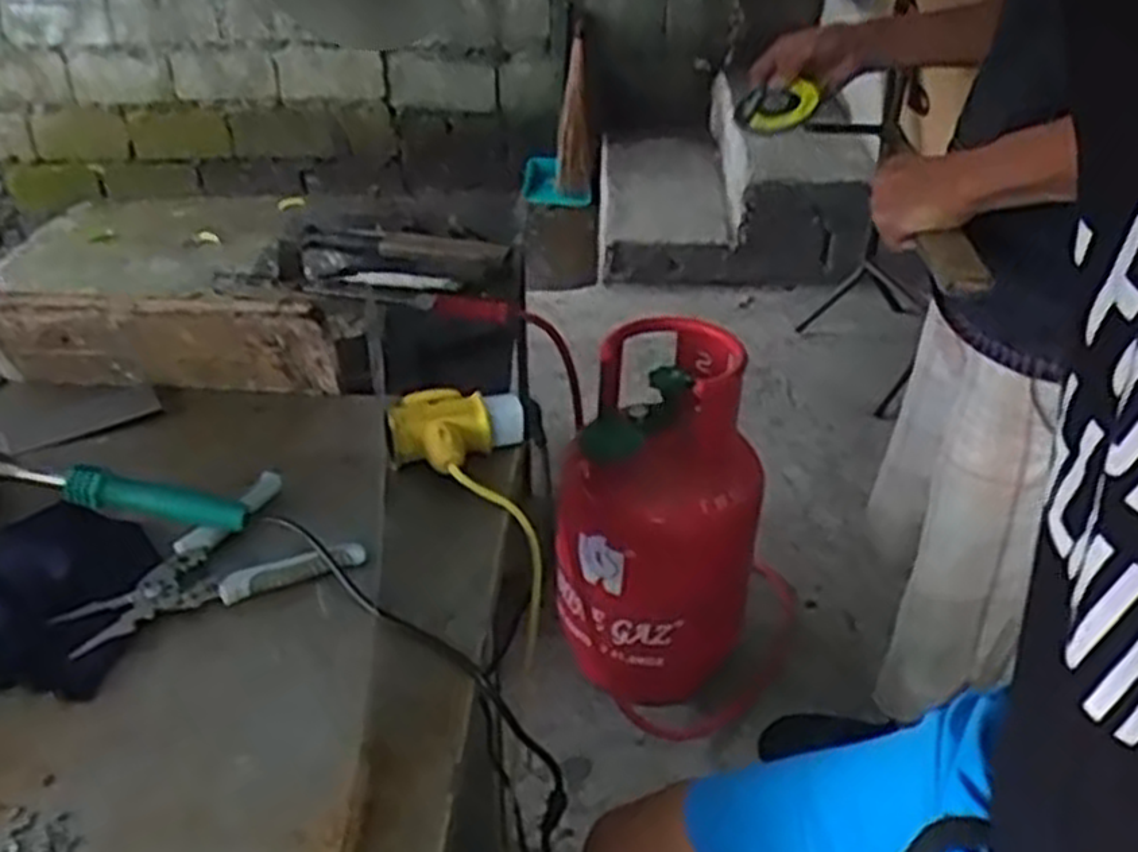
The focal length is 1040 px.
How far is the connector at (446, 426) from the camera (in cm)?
84.2
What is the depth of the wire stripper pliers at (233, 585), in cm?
72.4
